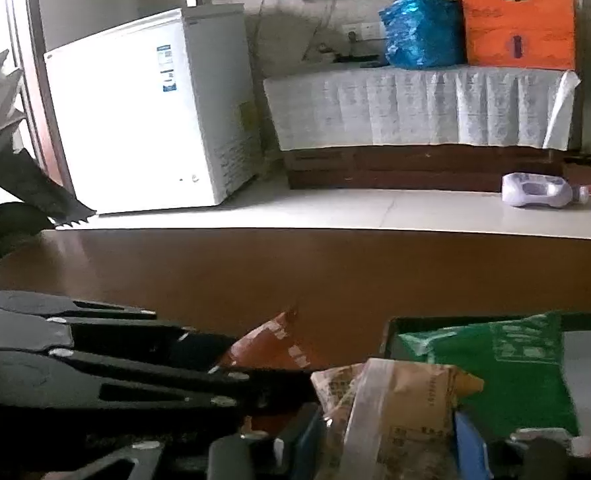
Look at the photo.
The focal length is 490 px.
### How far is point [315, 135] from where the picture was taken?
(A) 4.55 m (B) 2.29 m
(B) 2.29 m

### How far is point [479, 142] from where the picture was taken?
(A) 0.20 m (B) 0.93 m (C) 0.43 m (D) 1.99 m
(D) 1.99 m

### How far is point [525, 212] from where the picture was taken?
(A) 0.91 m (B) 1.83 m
(B) 1.83 m

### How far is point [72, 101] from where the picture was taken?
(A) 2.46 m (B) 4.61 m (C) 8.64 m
(A) 2.46 m

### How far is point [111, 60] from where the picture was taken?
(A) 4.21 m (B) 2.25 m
(B) 2.25 m

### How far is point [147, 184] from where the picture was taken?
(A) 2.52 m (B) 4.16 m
(A) 2.52 m

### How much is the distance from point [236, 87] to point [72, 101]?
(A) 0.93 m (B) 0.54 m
(A) 0.93 m

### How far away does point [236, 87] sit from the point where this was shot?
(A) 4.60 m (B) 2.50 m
(B) 2.50 m

